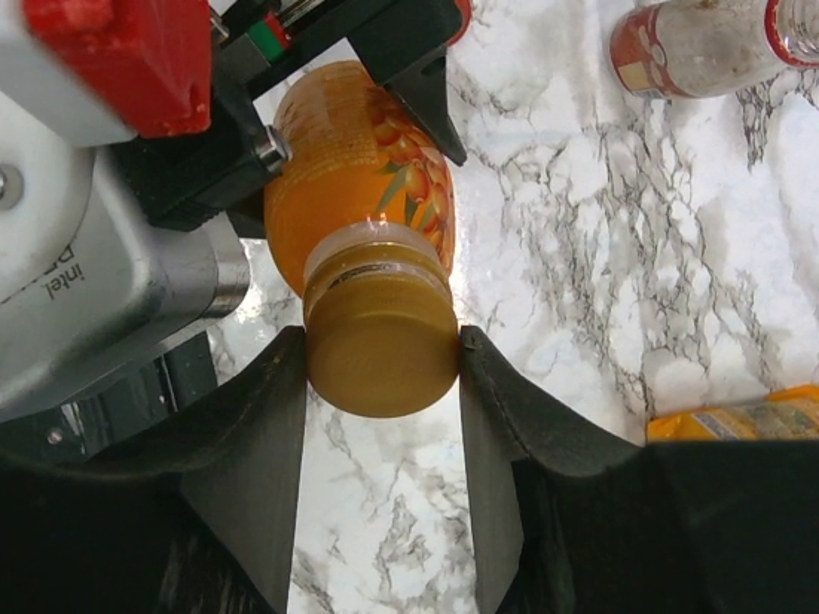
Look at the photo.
<question>If the gripper were lined up over the cap at pixel x=381, y=330 but meant to reach the bottle at pixel x=714, y=42, which way should it shift in the image, left or right?</question>
<answer>Right</answer>
<question>To touch the cap at pixel x=381, y=330, would the camera have to travel farther than the bottle at pixel x=714, y=42 is from it?</question>
<answer>No</answer>
<question>To push the cap at pixel x=381, y=330 toward the bottle at pixel x=714, y=42, should I put my hand on the right or left side of the cap at pixel x=381, y=330, as seen from the camera?</question>
<answer>Left</answer>
